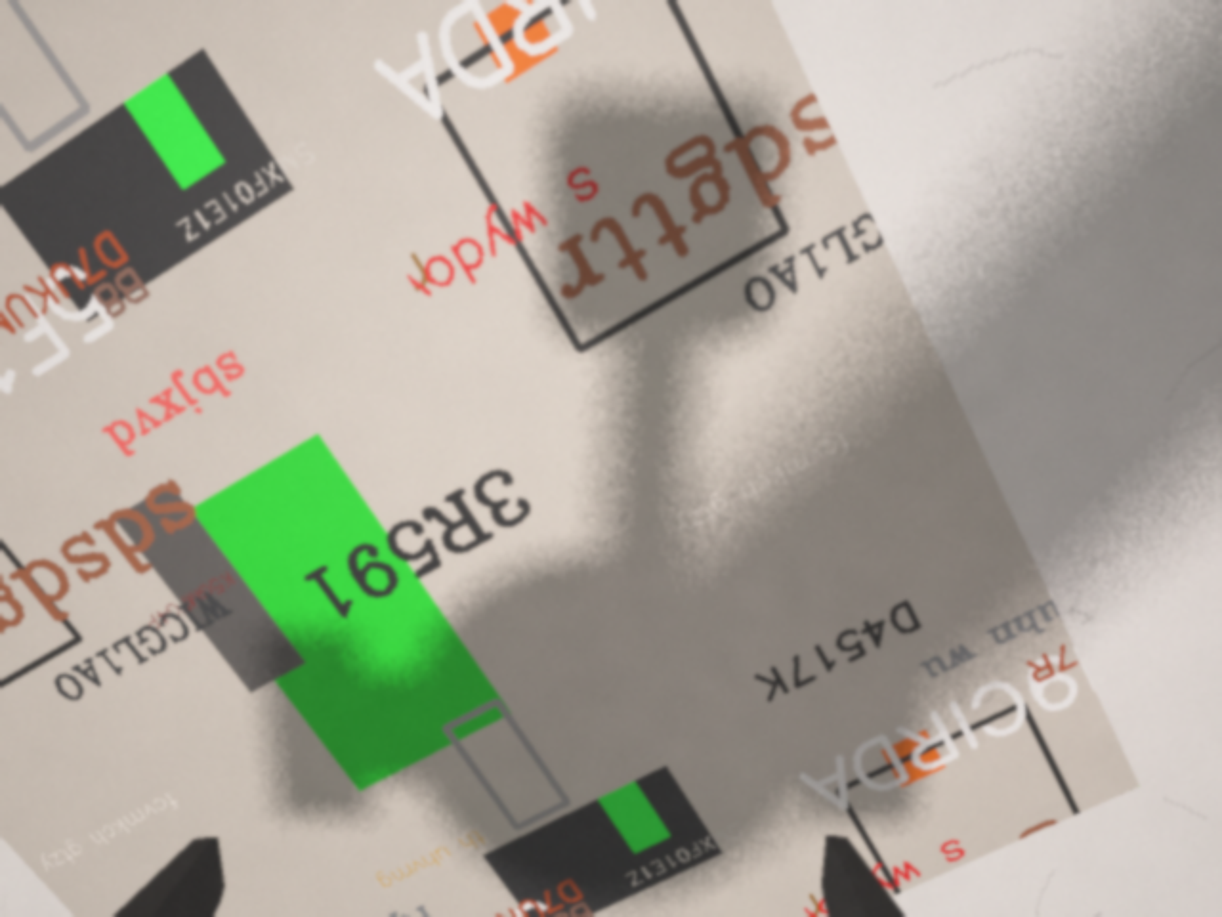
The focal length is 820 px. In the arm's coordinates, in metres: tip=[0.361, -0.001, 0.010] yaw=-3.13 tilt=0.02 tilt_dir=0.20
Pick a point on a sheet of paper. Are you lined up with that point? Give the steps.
Sheet of paper: at (487, 476)
Where the gripper would land: (548, 689)
Gap right in the picture ~ -0.010 m
Gap up in the picture ~ 0.044 m
Picture right, in the arm's axes = (cos(yaw), sin(yaw)) = (cos(-3.13), sin(-3.13)) = (-1.000, -0.012)
Picture up, in the arm's axes = (-sin(yaw), cos(yaw)) = (0.012, -1.000)
Move = gap right * picture right + gap up * picture up = -0.010 * (-1.000, -0.012) + 0.044 * (0.012, -1.000) = (0.011, -0.044) m
Goal = tip + move = (0.361, -0.001) + (0.011, -0.044) = (0.372, -0.045) m
Distance to move = sqrt(0.011**2 + (-0.044)**2) = 0.045 m
Lined up (within 0.02 m)? 0.045 >= 0.02, so no
